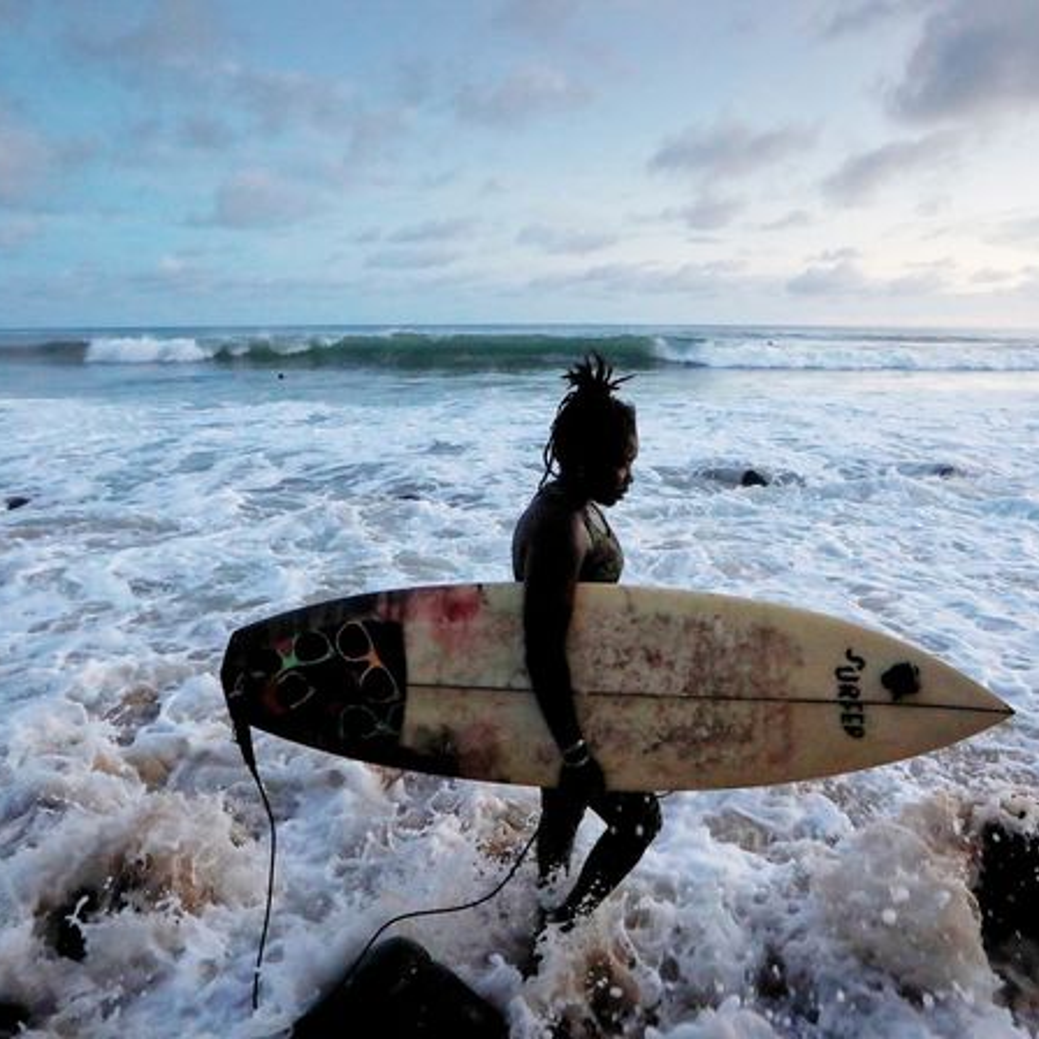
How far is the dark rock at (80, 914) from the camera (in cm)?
295.7
